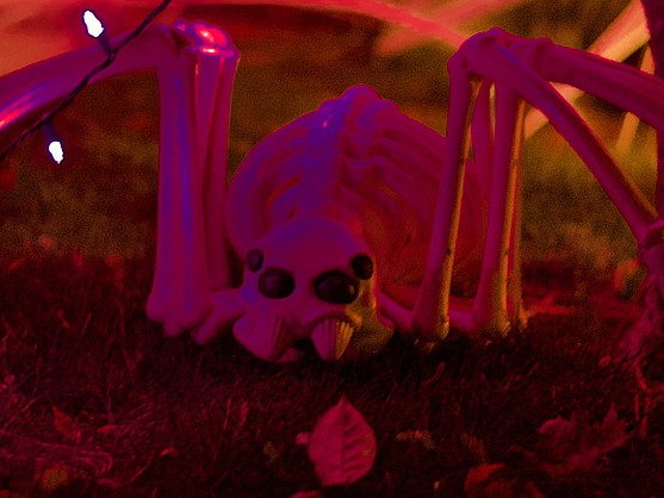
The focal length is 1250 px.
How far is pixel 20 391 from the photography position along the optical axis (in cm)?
310

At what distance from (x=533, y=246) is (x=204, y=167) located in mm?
1906

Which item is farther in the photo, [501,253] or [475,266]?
[475,266]

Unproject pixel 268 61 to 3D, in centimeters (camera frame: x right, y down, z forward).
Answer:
(-45, -135, 899)

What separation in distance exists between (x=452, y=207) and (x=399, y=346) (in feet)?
1.42

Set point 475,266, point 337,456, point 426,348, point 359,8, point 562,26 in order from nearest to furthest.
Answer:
point 337,456 → point 426,348 → point 475,266 → point 359,8 → point 562,26

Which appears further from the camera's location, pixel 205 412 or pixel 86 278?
pixel 86 278

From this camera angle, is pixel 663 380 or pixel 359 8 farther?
pixel 359 8

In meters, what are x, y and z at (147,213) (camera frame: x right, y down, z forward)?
(-0.76, -0.14, 5.17)

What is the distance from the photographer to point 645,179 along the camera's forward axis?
581 cm

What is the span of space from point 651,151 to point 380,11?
2.42 metres

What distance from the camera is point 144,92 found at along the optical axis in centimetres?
822

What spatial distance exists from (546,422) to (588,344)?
0.62 metres

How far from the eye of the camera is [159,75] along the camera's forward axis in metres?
3.07

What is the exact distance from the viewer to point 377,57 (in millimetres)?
9271

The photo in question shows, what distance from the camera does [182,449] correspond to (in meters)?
2.73

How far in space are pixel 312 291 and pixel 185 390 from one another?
42 cm

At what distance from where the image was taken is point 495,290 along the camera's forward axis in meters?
3.07

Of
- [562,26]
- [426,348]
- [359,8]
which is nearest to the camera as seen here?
[426,348]

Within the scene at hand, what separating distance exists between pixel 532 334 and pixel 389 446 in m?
0.80

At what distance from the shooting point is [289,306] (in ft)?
9.58

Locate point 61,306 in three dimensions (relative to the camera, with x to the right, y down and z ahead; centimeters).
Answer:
(-79, 17, 370)

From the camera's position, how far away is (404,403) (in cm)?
292
